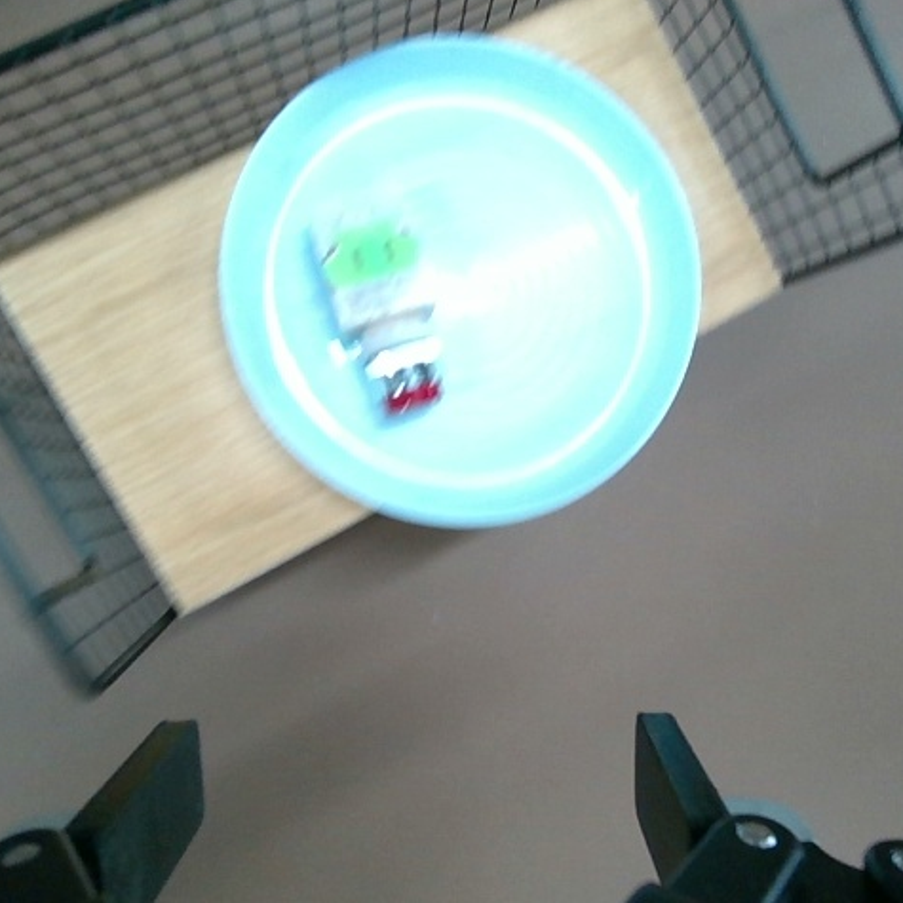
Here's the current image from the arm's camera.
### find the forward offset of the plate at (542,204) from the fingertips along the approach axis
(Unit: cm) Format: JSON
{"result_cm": 15.6}

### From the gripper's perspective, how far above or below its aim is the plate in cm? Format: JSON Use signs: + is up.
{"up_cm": 15.3}

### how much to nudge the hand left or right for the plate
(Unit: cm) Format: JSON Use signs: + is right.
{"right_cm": 4.0}

